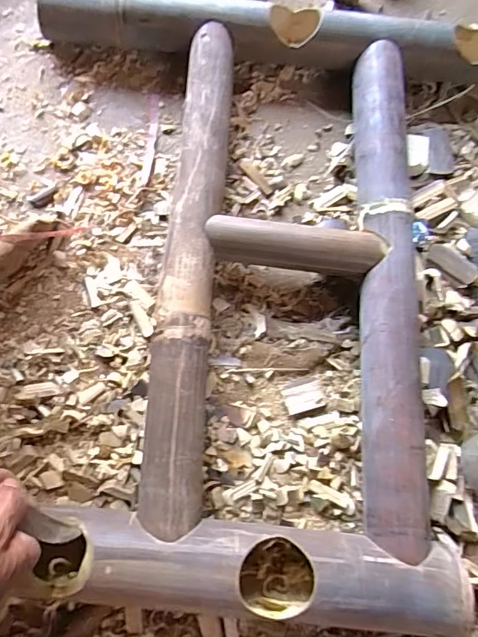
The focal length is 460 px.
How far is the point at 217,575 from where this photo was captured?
404mm

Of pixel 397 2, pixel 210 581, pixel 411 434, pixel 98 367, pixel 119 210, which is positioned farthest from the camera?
pixel 397 2

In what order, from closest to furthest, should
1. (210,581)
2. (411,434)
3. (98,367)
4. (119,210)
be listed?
1. (210,581)
2. (411,434)
3. (98,367)
4. (119,210)

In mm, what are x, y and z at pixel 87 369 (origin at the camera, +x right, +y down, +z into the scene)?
(-169, 56, 509)

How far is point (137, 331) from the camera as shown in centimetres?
52.5

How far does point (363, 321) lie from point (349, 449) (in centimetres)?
13.6

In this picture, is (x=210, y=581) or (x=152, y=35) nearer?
(x=210, y=581)

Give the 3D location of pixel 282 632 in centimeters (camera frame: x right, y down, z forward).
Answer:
(4.0, 29.8, 45.9)

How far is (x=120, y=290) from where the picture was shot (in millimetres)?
530

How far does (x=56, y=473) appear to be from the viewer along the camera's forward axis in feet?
1.565

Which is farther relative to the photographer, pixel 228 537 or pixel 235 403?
pixel 235 403

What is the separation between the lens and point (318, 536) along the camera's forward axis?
0.440 m

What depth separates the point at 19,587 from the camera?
0.396 metres

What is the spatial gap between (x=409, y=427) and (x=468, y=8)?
62.9cm

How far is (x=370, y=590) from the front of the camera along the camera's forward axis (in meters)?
0.411

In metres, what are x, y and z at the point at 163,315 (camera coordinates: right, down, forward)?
(-0.078, -0.004, 0.471)

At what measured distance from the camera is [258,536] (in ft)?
1.408

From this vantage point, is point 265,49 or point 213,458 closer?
point 213,458

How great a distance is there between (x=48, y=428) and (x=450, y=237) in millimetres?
518

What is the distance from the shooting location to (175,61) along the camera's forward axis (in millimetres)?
606

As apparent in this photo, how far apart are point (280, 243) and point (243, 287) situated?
0.074 metres

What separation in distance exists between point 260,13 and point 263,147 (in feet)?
0.546

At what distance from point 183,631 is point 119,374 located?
0.254m
